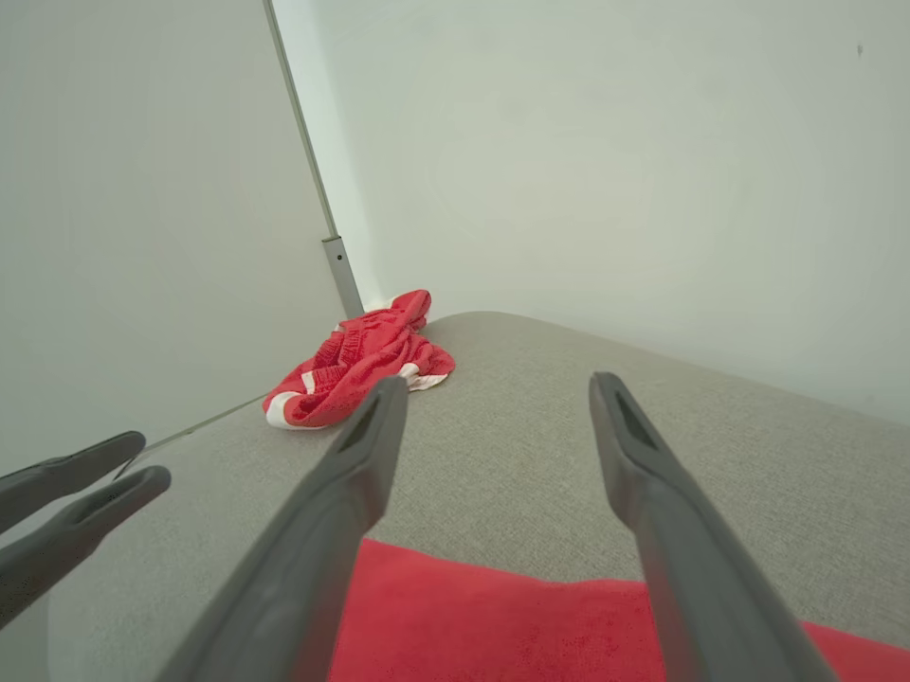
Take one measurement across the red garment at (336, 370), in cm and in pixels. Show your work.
Real size ≈ 16.1 cm
Edge pixels: (266, 397), (423, 338)
Size in pixels = √((423 - 266)² + (397 - 338)²) = 168 px
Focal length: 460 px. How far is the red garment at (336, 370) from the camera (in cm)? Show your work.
Depth = focal length × real size / size in pixels = 460 × 16.1 / 168 = 44.1 cm
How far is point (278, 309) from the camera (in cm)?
101.3
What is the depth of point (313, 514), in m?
0.073
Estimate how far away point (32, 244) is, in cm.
72.9
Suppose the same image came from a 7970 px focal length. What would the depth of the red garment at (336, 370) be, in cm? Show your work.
Depth = focal length × real size / size in pixels = 7970 × 16.1 / 168 = 763.8 cm
